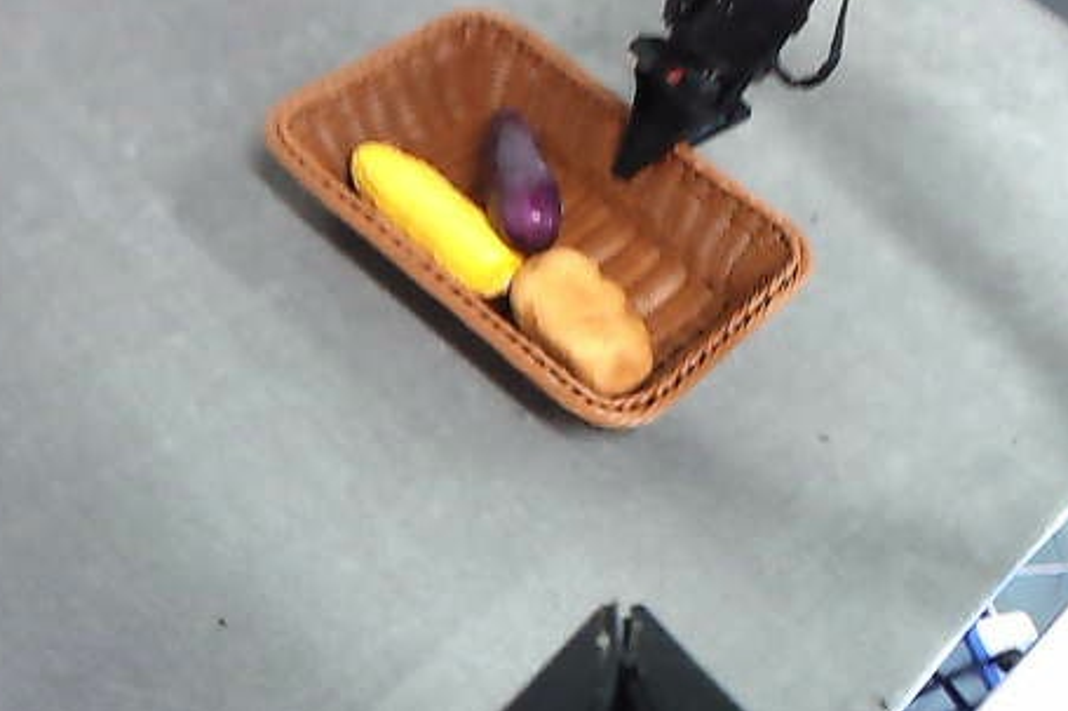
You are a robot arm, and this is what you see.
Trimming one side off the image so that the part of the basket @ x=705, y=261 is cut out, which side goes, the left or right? right
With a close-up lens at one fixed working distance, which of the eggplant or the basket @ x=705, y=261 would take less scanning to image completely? the eggplant
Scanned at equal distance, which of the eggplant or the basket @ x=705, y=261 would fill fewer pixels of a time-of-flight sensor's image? the eggplant
